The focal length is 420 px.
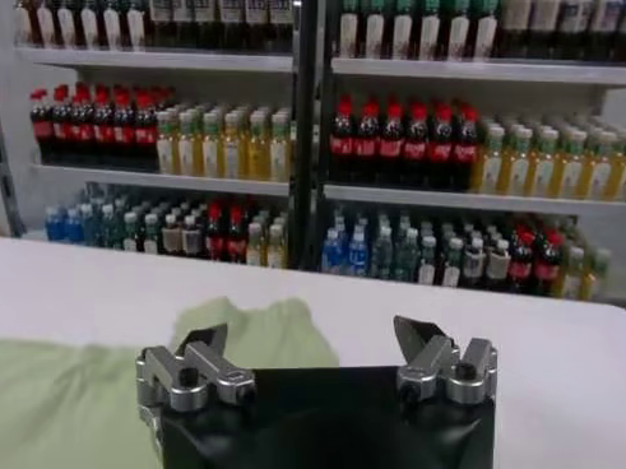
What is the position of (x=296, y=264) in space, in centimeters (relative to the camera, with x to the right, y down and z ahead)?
(-5.4, 9.6, 134.6)

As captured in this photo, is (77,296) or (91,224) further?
(91,224)

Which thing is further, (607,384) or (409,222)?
(409,222)

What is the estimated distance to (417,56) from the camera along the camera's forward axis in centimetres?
119.1

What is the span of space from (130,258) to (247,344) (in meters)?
0.274

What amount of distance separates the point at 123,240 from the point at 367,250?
0.837 meters

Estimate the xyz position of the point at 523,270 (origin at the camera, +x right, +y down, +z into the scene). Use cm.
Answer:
(63.2, 10.9, 127.9)

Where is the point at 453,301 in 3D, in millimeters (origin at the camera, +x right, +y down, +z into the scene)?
(179, 85, 542)

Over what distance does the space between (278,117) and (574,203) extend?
877 mm

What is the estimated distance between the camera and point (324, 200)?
51.90 inches

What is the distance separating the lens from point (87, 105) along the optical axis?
51.87 inches

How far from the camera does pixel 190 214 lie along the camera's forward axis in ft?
4.675

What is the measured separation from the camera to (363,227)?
1.400 m

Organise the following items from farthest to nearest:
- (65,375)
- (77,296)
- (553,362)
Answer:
(77,296)
(553,362)
(65,375)

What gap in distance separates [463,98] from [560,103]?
0.325 meters

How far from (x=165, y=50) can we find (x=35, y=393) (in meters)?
1.144

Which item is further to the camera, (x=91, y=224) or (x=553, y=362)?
(x=91, y=224)

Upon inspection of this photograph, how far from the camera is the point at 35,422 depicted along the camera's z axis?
0.334m

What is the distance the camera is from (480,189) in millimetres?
1243

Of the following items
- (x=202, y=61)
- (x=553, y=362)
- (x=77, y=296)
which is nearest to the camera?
(x=553, y=362)

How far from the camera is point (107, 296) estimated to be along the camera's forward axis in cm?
51.4

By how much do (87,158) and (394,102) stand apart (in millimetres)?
1011

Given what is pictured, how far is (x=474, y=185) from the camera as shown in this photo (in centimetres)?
125.4
